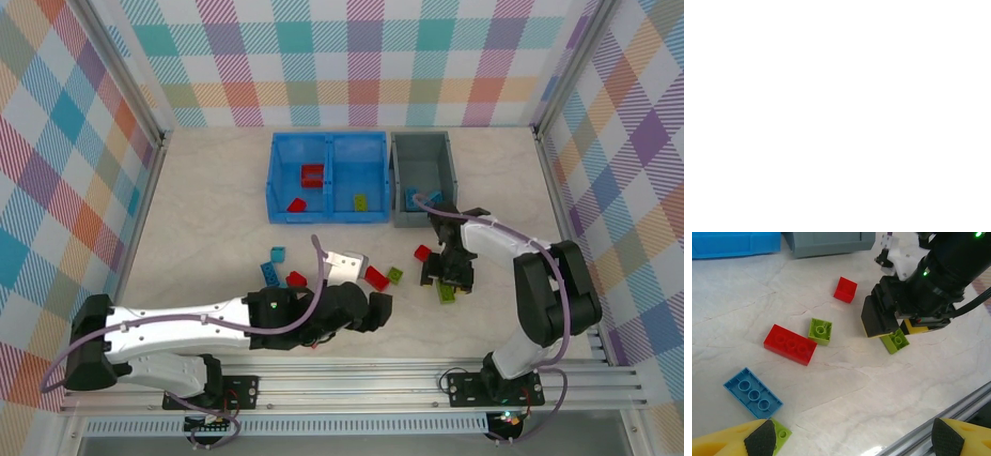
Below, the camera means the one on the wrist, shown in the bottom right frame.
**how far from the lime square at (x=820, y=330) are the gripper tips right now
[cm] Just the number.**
22.2

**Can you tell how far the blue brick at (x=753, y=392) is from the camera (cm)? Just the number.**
23.3

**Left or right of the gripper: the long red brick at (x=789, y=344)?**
left

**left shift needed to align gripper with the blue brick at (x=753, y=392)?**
yes

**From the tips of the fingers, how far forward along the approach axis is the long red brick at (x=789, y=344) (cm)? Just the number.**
18.0

